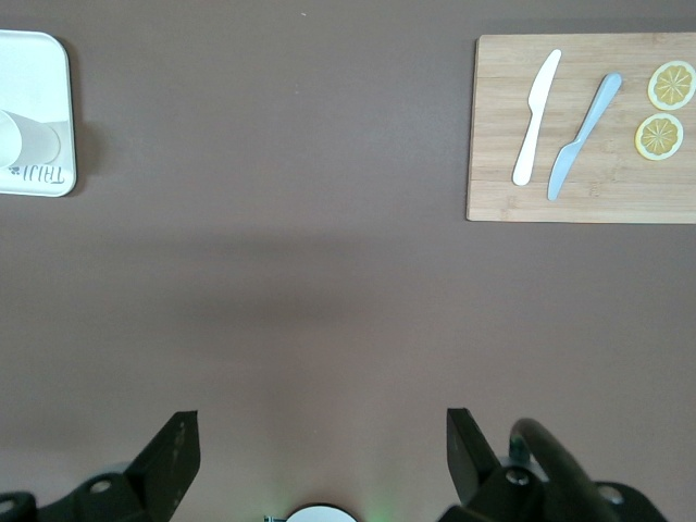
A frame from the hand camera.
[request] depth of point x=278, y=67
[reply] Roughly 56.5 centimetres from the viewpoint.
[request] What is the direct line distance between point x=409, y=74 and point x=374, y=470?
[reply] Somewhere around 60.1 centimetres.
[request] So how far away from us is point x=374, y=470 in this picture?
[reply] I'd say 67.9 centimetres.
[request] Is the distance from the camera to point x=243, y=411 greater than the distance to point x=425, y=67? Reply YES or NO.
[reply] YES
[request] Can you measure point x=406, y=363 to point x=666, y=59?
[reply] Around 53.0 centimetres, point to point.
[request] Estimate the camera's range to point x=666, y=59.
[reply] Estimated at 52.9 centimetres.
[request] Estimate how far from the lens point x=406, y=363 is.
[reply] It's 64.0 centimetres away.
